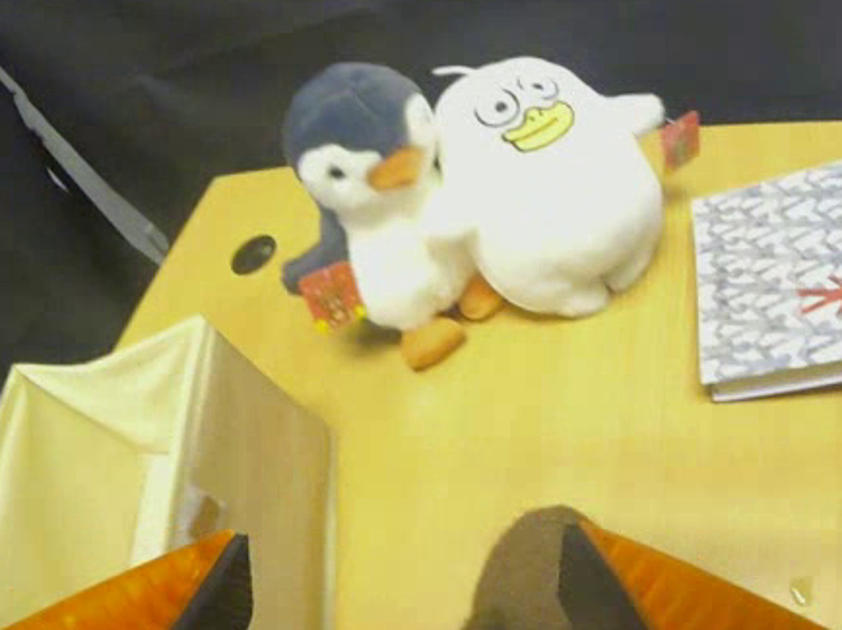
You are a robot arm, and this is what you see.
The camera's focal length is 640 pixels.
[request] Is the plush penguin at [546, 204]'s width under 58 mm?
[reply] no
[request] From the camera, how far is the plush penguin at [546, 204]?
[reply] 38.5 cm
